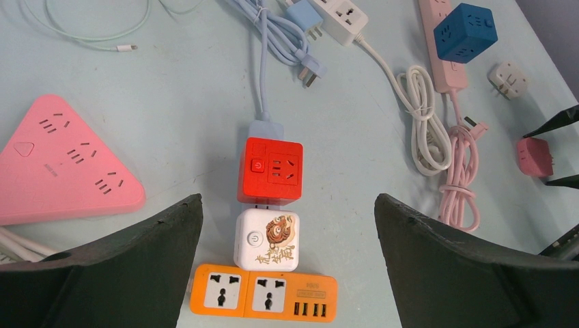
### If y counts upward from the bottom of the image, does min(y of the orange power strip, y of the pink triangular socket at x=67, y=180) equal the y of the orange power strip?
yes

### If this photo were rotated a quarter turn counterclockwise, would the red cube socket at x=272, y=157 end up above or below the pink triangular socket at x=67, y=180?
above

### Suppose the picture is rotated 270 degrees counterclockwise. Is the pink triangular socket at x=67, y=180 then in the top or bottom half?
top

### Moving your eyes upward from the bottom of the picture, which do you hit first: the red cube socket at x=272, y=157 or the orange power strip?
the orange power strip

